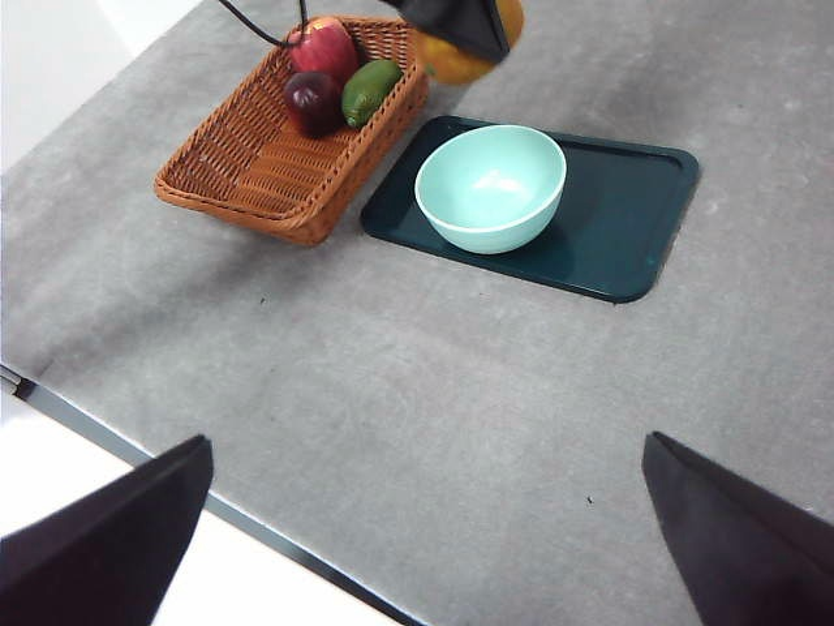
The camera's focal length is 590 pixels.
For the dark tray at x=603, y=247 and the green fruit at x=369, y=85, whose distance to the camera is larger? green fruit
